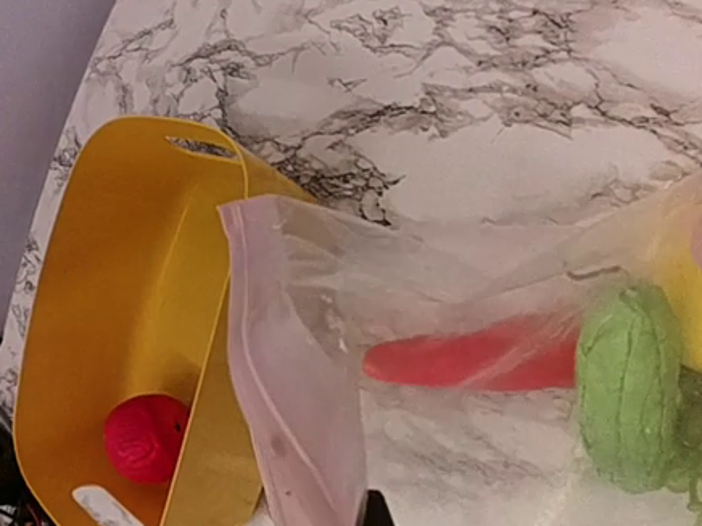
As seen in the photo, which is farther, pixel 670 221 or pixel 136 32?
pixel 136 32

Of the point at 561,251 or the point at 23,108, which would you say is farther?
the point at 23,108

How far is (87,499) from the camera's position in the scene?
390 millimetres

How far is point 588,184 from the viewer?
31.6 cm

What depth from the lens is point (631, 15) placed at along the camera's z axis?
0.311 m

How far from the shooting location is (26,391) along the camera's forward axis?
404 mm

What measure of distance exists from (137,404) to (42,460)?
110mm

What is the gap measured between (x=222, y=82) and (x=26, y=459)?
0.384 m

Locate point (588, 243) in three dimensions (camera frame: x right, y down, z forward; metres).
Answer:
(0.141, -0.011, 0.310)

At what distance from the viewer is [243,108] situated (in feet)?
1.564

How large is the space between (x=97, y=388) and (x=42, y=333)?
0.080 m

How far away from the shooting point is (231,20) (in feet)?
1.675

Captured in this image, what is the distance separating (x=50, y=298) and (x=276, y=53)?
0.287 m

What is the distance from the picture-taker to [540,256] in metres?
0.324

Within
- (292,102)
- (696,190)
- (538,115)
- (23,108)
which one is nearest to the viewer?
(696,190)

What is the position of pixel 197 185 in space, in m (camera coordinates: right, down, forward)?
(-0.134, -0.067, 0.468)

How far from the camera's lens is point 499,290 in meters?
0.332

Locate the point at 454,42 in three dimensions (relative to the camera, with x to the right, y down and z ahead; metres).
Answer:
(0.076, -0.160, 0.378)

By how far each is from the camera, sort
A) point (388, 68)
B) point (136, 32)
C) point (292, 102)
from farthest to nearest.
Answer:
point (136, 32) → point (292, 102) → point (388, 68)

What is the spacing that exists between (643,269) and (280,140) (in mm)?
294

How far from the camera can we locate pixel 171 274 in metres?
0.481

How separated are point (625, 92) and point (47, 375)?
0.489 meters
